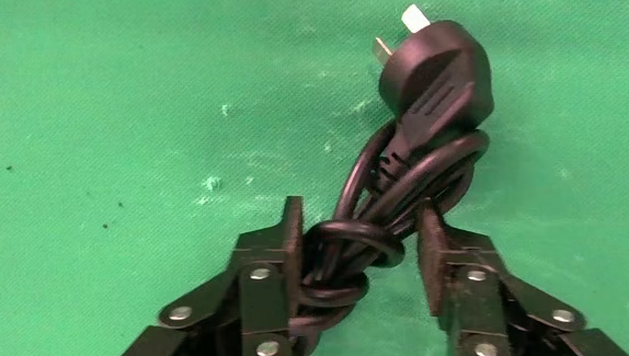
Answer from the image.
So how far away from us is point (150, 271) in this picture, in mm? 218 mm
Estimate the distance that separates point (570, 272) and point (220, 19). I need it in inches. 7.3 in
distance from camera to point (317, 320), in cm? 16.8 cm
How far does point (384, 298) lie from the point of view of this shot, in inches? 8.3 in
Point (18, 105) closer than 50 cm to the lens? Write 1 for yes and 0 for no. 1
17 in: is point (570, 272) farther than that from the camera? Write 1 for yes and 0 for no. 0
